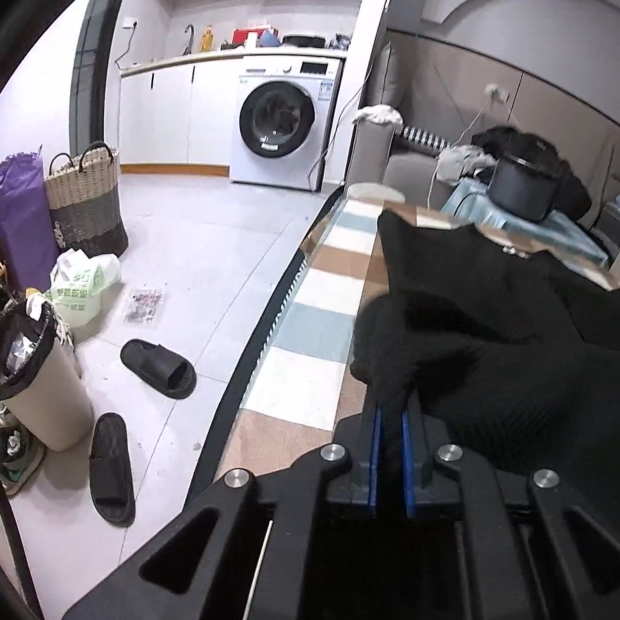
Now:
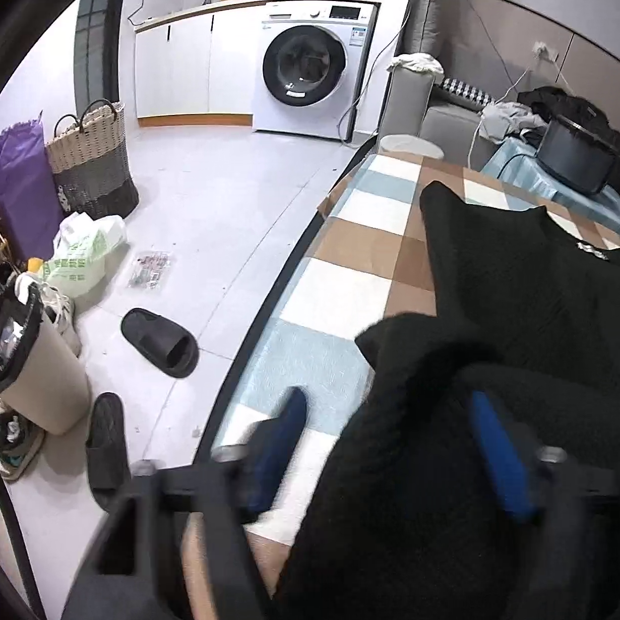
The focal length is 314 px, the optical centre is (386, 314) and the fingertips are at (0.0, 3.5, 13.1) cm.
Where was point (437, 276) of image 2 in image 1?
[393, 275]
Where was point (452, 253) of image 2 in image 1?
[403, 260]
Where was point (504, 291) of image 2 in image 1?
[439, 281]
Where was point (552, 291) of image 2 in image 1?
[476, 279]
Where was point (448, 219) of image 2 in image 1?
[397, 237]
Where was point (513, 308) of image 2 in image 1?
[445, 290]
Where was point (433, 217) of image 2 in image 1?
[386, 236]
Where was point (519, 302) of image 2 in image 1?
[450, 286]
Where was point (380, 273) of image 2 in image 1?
[357, 277]
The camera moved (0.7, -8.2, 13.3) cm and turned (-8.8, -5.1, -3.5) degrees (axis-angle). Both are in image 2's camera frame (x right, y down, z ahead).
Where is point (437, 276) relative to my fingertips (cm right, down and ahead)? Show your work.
In image 1: (393, 275)
Lens distortion: small
Without the rotation = (393, 275) rotated by (8.8, 5.1, 3.5) degrees = (426, 226)
Parallax in y = 226 - 276 = -50 px
Pixels from centre = 226 - 314 = -88 px
Depth = (focal length · move down - pixels from centre · move ahead) / parallax = (314 · (-8.2) - (-88) · 13.3) / (-50) = (-2574.8 - (-1170.4)) / (-50) = -1404.4 / (-50) = 28.1 cm
Right of the camera ≈ 4.7 cm
Down from the camera ≈ -3.4 cm
From the fingertips = (right, down, depth) - fingertips = (4.7, -3.4, 28.1) - (0.0, 3.5, 13.1) = (4.7, -6.9, 15.0) cm
Between the fingers? no
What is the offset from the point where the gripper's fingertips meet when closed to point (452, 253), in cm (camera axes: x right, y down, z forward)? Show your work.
In image 1: (403, 260)
Lens distortion: small
Without the rotation = (403, 260) rotated by (8.8, 5.1, 3.5) degrees = (437, 210)
Parallax in y = 210 - 253 = -43 px
Pixels from centre = 210 - 314 = -104 px
Depth = (focal length · move down - pixels from centre · move ahead) / parallax = (314 · (-8.2) - (-104) · 13.3) / (-43) = (-2574.8 - (-1383.2)) / (-43) = -1191.6 / (-43) = 27.7 cm
Right of the camera ≈ 6.1 cm
Down from the camera ≈ -5.5 cm
From the fingertips = (right, down, depth) - fingertips = (6.1, -5.5, 27.7) - (0.0, 3.5, 13.1) = (6.1, -9.0, 14.6) cm
Between the fingers? no
